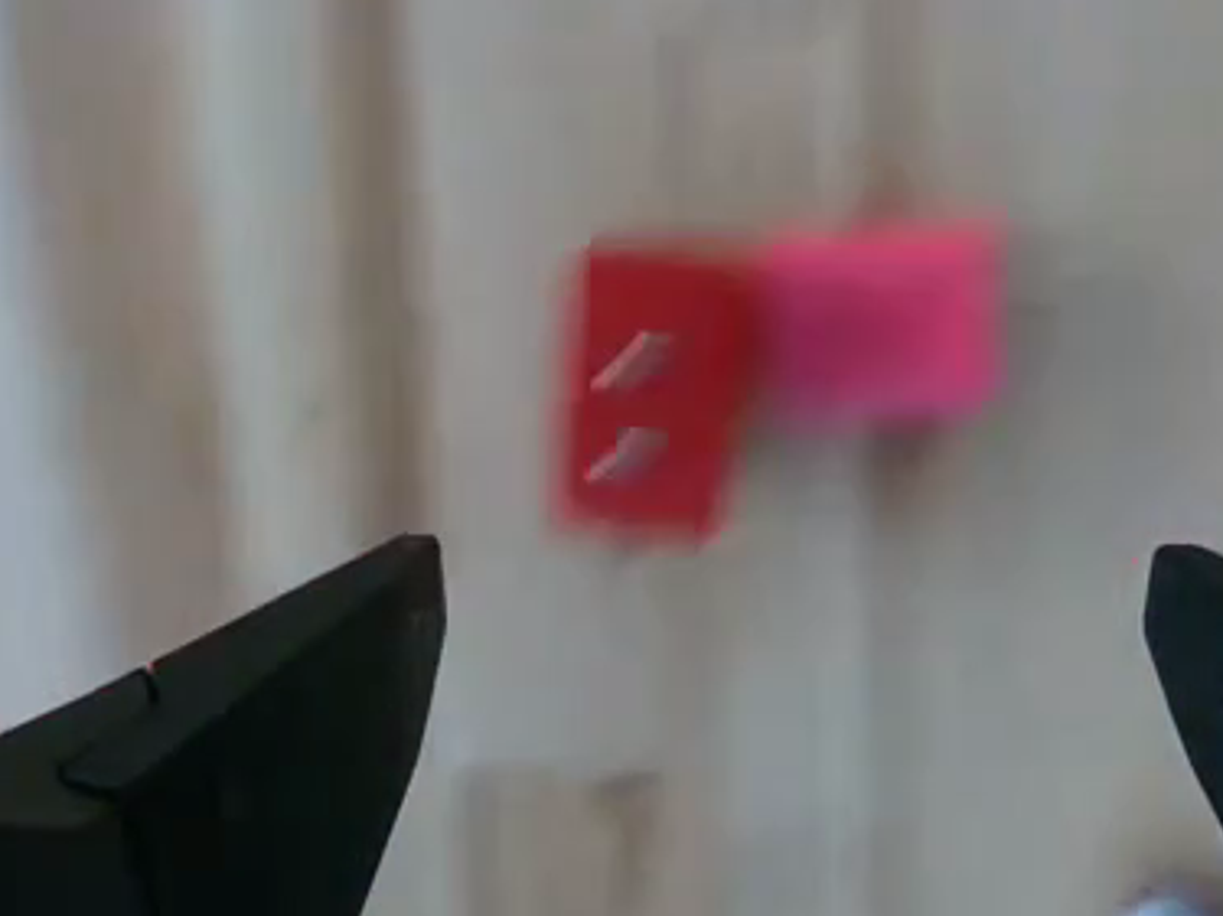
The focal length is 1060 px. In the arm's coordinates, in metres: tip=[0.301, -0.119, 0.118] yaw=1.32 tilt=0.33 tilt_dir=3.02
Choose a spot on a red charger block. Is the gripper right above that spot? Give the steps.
Red charger block: pixel (653, 438)
Where the gripper would land: (776, 505)
Error right in the picture ~ -0.019 m
Error up in the picture ~ 0.016 m
Picture right, in the arm's axes = (cos(yaw), sin(yaw)) = (cos(1.32), sin(1.32)) = (0.248, 0.969)
Picture up, in the arm's axes = (-sin(yaw), cos(yaw)) = (-0.969, 0.248)
Move = error right * picture right + error up * picture up = -0.019 * (0.248, 0.969) + 0.016 * (-0.969, 0.248) = (-0.020, -0.014) m
New position = tip + move = (0.301, -0.119) + (-0.020, -0.014) = (0.281, -0.133) m
Length of the move = sqrt((-0.020)**2 + (-0.014)**2) = 0.024 m
Lined up (within 0.02 m)? 0.024 >= 0.02, so no
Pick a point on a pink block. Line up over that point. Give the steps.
Pink block: pixel (875, 321)
Where the gripper would land: (776, 505)
Error right in the picture ~ 0.016 m
Error up in the picture ~ 0.035 m
Picture right, in the arm's axes = (cos(yaw), sin(yaw)) = (cos(1.32), sin(1.32)) = (0.248, 0.969)
Picture up, in the arm's axes = (-sin(yaw), cos(yaw)) = (-0.969, 0.248)
Move = error right * picture right + error up * picture up = 0.016 * (0.248, 0.969) + 0.035 * (-0.969, 0.248) = (-0.030, 0.024) m
New position = tip + move = (0.301, -0.119) + (-0.030, 0.024) = (0.271, -0.095) m
Length of the move = sqrt((-0.030)**2 + 0.024**2) = 0.038 m
Lined up to begin with (within 0.02 m)? 0.038 >= 0.02, so no
